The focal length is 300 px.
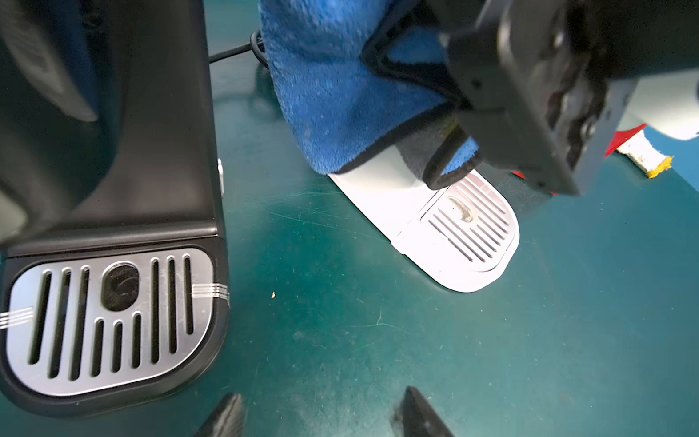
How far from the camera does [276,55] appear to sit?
103 mm

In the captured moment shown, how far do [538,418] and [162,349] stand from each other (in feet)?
0.830

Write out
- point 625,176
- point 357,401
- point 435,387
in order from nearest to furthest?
point 357,401 → point 435,387 → point 625,176

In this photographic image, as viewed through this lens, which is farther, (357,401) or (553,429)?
(553,429)

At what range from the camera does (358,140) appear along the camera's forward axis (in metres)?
0.129

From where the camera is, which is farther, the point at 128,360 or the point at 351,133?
the point at 128,360

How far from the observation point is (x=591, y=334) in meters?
0.278

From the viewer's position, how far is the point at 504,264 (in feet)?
0.851

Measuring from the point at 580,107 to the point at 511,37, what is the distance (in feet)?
0.101

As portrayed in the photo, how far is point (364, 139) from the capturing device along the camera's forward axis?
0.129 meters

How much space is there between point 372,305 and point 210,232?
0.406 feet

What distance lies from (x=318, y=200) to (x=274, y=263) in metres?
0.063

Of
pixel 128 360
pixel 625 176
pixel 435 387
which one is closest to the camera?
pixel 128 360

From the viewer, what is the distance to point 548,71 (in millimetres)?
66

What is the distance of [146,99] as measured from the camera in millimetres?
115

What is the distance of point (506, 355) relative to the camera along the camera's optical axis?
241 millimetres

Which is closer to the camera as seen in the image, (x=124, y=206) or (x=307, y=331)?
(x=124, y=206)

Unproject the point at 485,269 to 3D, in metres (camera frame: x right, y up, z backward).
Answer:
(0.105, -0.037, -0.249)

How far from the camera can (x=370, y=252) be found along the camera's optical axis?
241 millimetres

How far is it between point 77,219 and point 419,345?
0.753ft

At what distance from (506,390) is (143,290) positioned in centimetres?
25.1

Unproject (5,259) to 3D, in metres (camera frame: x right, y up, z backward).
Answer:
(-0.190, -0.021, -0.147)

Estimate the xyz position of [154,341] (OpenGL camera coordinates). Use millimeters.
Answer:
(-108, -63, -156)
